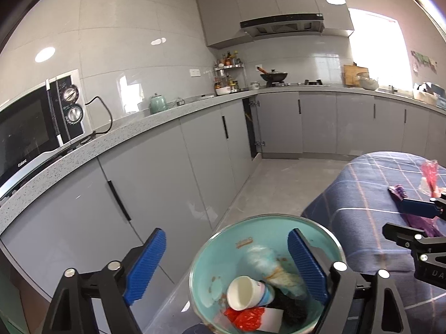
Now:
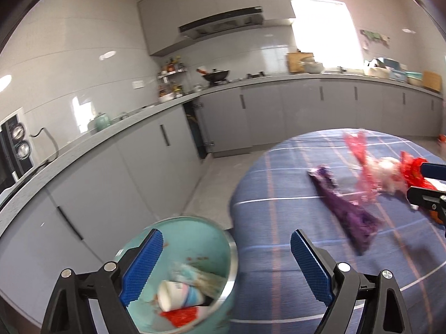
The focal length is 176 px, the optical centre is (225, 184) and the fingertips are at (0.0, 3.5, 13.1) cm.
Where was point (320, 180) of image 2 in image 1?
[399, 198]
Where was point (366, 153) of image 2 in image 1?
[435, 181]
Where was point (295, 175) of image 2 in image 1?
[379, 190]
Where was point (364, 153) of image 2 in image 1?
[434, 182]
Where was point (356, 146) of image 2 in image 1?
[430, 174]
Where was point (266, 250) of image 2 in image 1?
[376, 254]
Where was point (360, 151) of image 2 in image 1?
[432, 179]
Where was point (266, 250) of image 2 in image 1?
[376, 253]
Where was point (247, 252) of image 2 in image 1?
[362, 254]
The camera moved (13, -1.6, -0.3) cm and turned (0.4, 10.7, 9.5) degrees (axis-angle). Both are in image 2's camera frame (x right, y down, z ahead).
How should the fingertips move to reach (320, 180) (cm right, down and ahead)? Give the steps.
In image 1: (399, 198)
Lens distortion: too large to triangulate
Depth by eye: about 27.2 cm
Right of the camera: about 16.3 cm
Down from the camera: about -0.7 cm
Offset = (right, down, depth) - fingertips = (16.3, -0.7, 27.2) - (0.0, 3.5, 13.1) = (16.3, -4.2, 14.1) cm
Between the fingers? no
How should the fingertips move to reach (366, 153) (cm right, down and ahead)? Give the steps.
In image 1: (435, 181)
Lens distortion: too large to triangulate
Depth by eye: about 20.6 cm
Right of the camera: about 21.9 cm
Down from the camera: about -4.9 cm
Offset = (right, down, depth) - fingertips = (21.9, -4.9, 20.6) - (0.0, 3.5, 13.1) = (21.9, -8.4, 7.5) cm
Between the fingers? no
